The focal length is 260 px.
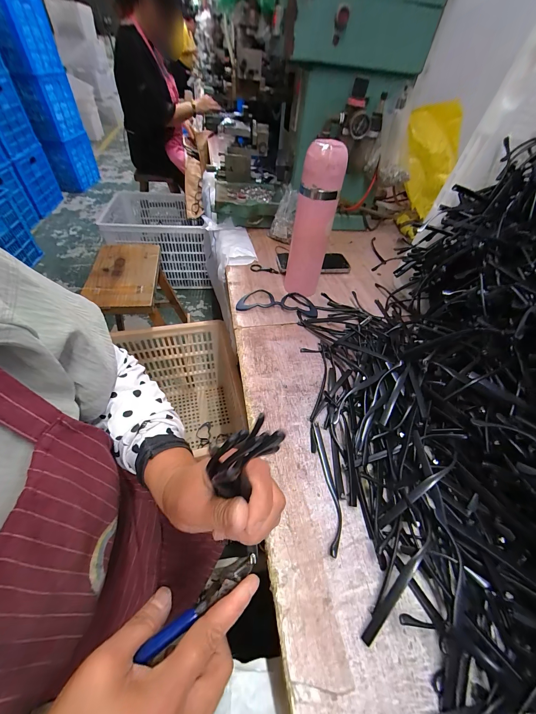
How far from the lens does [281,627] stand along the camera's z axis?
227mm

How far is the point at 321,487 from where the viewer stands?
0.990 feet

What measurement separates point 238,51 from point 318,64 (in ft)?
0.78

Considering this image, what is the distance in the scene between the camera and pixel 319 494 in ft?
0.98

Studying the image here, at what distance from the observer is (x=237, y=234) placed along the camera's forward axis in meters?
0.69

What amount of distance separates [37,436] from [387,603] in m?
0.31

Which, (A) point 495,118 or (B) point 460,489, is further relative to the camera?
(A) point 495,118

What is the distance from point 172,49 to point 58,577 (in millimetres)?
2019

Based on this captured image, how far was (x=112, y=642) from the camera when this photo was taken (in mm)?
163

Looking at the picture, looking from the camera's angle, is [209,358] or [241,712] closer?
[241,712]

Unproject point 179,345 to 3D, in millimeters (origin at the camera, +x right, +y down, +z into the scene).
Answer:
(-329, -43, 983)

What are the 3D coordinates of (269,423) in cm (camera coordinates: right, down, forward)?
(0.2, 8.7, 34.6)

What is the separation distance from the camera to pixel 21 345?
0.553ft

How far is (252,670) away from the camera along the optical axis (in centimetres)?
28.1

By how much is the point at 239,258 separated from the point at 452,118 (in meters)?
0.70

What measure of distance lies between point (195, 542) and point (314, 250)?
1.805ft

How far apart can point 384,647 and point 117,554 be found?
1.019ft

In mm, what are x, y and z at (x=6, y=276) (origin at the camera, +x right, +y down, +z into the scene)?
(-180, -55, 182)

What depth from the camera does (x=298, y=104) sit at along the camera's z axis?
20.75 inches

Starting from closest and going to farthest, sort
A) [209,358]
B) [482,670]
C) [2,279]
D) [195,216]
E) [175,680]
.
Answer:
[175,680] → [2,279] → [482,670] → [209,358] → [195,216]

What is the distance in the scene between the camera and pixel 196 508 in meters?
0.18

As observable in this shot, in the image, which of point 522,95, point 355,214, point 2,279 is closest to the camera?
point 2,279

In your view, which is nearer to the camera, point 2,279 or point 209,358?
point 2,279
